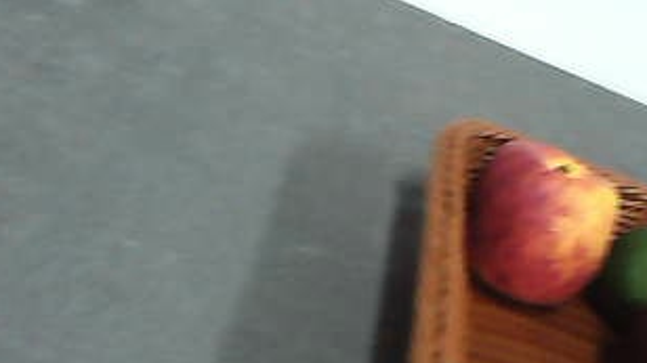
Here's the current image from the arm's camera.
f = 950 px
Is a wicker basket in the frame? Return a boolean.

true

Where in the image can you see the streaked apple? If it isn't there, say "null".

x=543, y=223

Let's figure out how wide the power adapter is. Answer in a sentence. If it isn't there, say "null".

null

